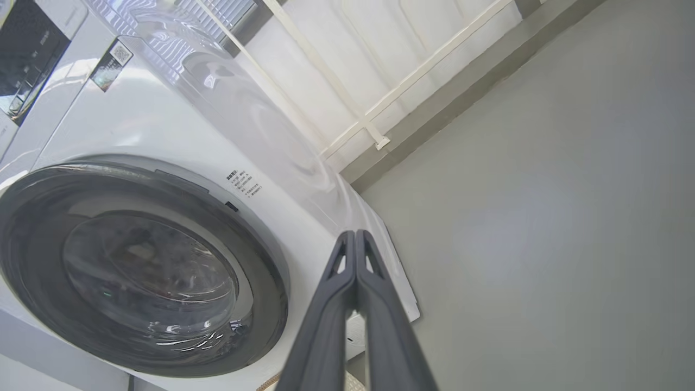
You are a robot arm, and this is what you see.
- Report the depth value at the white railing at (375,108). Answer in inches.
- 45.1 inches.
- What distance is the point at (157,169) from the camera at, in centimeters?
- 36.0 centimeters.
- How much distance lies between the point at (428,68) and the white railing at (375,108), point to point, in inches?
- 10.3 inches.
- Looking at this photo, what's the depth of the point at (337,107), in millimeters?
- 1160 millimeters.
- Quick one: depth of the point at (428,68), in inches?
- 43.1 inches.
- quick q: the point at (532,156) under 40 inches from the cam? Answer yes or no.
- Yes.
